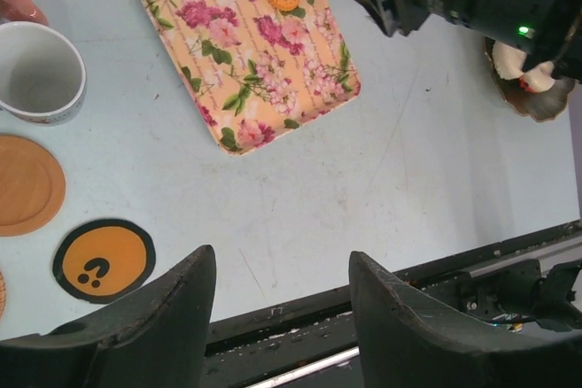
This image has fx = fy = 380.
Along where the gripper points, the separation between its tips and the floral tray near [259, 57] is 0.340 meters.
From the hand's current position, the floral tray near [259, 57] is to the left.
